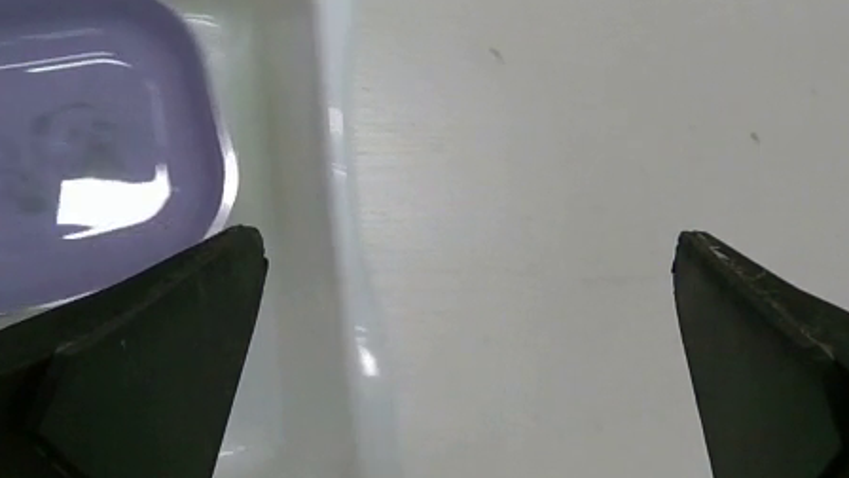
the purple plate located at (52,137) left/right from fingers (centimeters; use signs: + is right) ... -20.2
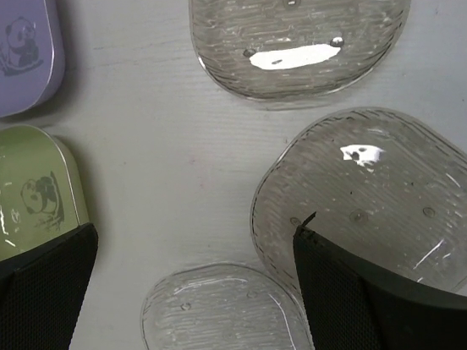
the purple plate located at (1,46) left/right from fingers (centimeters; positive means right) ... -19.8
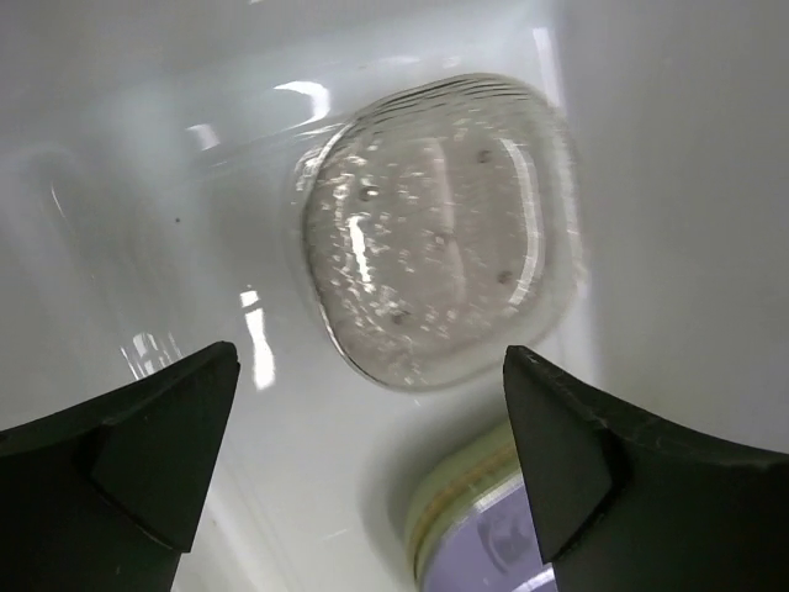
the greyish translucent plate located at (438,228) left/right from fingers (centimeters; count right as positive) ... 3.2
